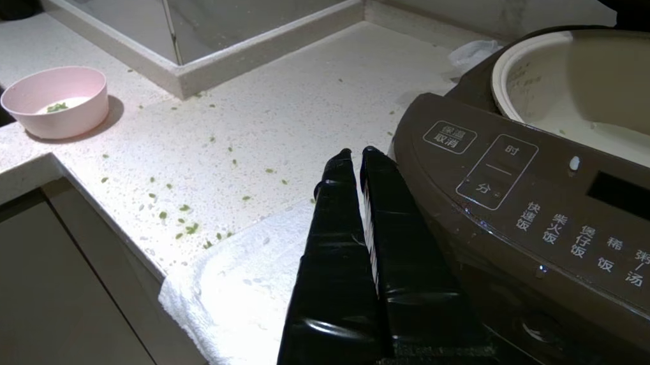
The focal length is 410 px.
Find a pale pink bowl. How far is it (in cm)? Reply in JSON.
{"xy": [72, 85], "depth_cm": 56.4}
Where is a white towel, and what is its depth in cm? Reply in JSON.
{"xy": [225, 293], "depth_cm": 34.5}
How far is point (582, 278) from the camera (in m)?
0.139
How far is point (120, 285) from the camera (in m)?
0.698
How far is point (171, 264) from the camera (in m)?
0.376
